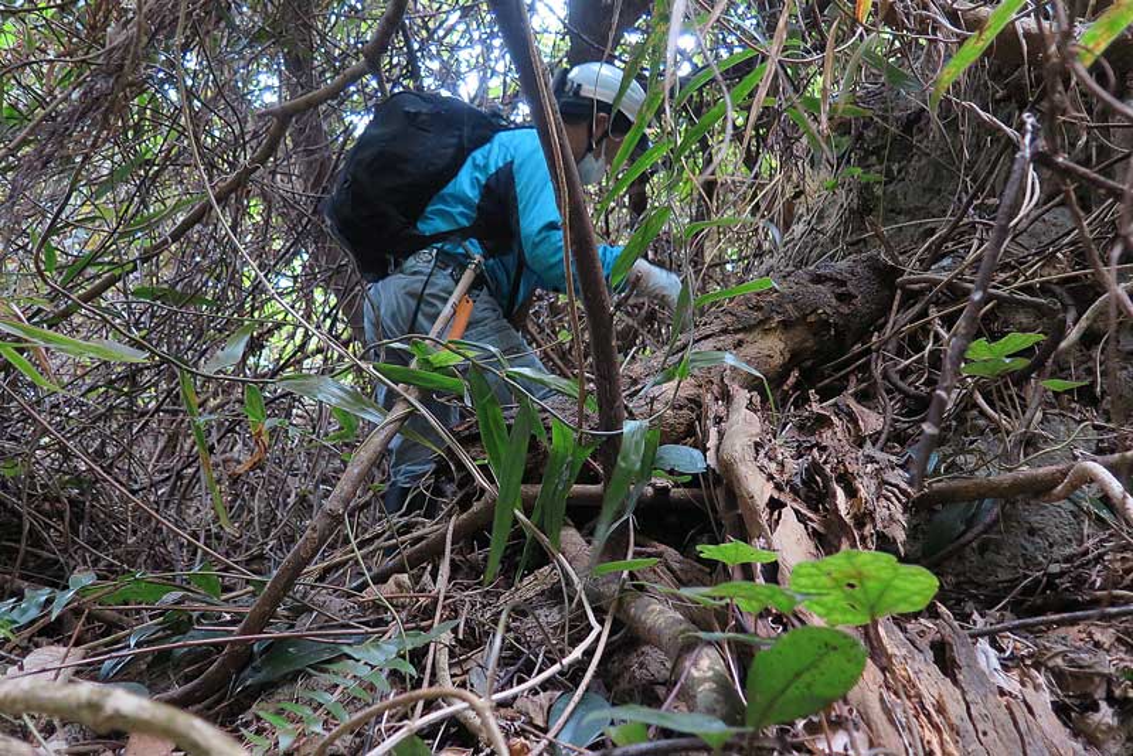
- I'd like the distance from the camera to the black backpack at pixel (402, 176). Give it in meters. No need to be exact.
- Approximately 2.90 m.
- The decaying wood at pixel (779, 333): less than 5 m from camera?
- Yep
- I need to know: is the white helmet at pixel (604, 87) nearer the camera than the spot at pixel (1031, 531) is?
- Nope
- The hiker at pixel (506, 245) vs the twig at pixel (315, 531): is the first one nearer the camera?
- Nope
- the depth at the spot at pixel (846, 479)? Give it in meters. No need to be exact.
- Its depth is about 1.91 m.
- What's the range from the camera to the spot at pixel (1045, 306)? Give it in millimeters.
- The depth is 2414 mm.
